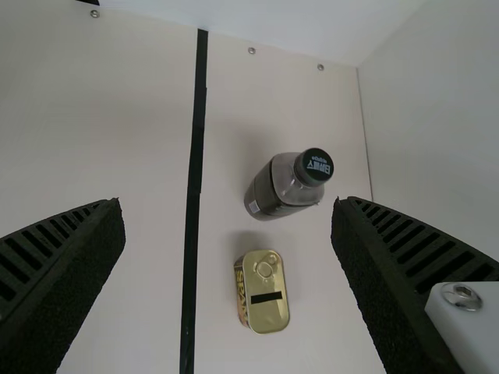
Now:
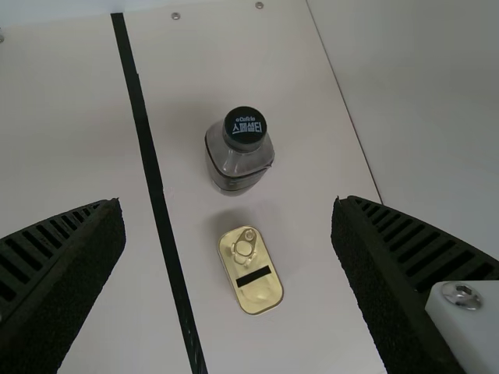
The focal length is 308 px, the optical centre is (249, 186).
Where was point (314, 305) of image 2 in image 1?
[304, 342]
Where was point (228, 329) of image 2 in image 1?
[223, 342]
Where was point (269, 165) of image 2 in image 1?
[315, 203]
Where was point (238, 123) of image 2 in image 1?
[313, 161]
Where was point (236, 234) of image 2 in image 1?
[261, 255]
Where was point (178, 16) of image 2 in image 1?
[254, 52]
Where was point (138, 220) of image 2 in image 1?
[170, 215]
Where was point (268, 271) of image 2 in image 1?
[280, 296]
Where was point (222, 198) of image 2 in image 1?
[250, 219]
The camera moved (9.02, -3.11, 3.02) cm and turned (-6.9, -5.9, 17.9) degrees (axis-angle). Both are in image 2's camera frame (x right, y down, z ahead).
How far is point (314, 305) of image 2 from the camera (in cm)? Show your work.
Match in image 1: (304, 342)
Lens distortion: small
Without the rotation = (304, 342) rotated by (6.9, 5.9, -17.9) degrees = (373, 274)
Parallax in x = 373 − 314 = 59 px
Pixels from centre = 373 − 249 = 124 px
Depth = (focal length × move right − pixels from centre × move ahead) ÷ parallax = (308 × 9.02 − 124 × 3.02) ÷ 59 = (2778.16 − 374.48) ÷ 59 = 2403.68 ÷ 59 = 40.7 cm
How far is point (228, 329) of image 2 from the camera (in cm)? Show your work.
Match in image 1: (223, 342)
Lens distortion: small
Without the rotation = (223, 342) rotated by (6.9, 5.9, -17.9) degrees = (296, 295)
Parallax in x = 296 − 228 = 68 px
Pixels from centre = 296 − 249 = 47 px
Depth = (focal length × move right − pixels from centre × move ahead) ÷ parallax = (308 × 9.02 − 47 × 3.02) ÷ 68 = (2778.16 − 141.94) ÷ 68 = 2636.22 ÷ 68 = 38.8 cm
